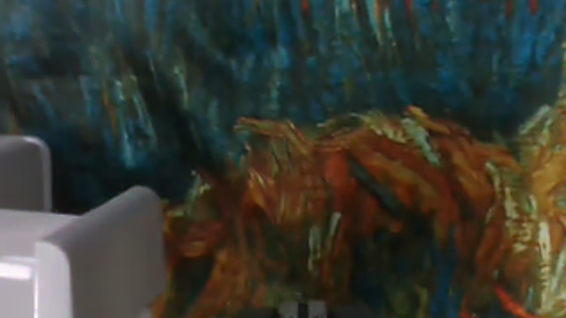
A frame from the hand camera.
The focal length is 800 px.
How far is the surface at [43, 245] from where the picture was taken? No need to be exact. Answer in a sentence.
The surface at [43, 245] lies at roughly 0.25 m from the camera.

How far is the surface at [479, 158] from where the picture was taken? No need to be exact. Answer in a sentence.
The surface at [479, 158] lies at roughly 0.40 m from the camera.

How far is the surface at [357, 122] from where the picture was taken? No need to be exact. Answer in a sentence.
The surface at [357, 122] lies at roughly 0.41 m from the camera.

How far is the surface at [149, 288] from where the picture was taken? No need to be exact. Answer in a sentence.
The surface at [149, 288] lies at roughly 0.32 m from the camera.

How far is the surface at [163, 38] from where the picture was taken? No need to be exact. Answer in a sentence.
The surface at [163, 38] lies at roughly 0.42 m from the camera.

